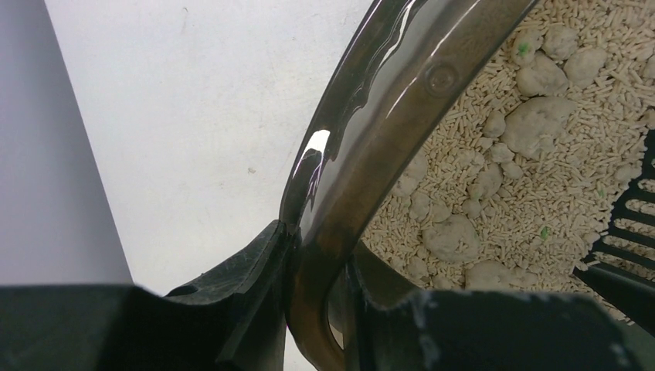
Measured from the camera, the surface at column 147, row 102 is 34 cm away.
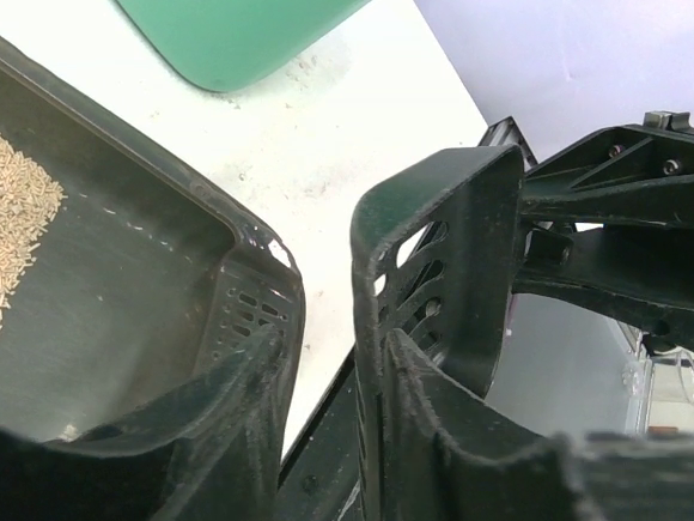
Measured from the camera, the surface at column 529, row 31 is 68 cm away.
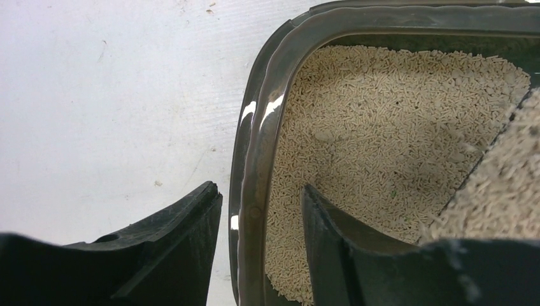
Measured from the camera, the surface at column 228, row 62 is 26 cm away.
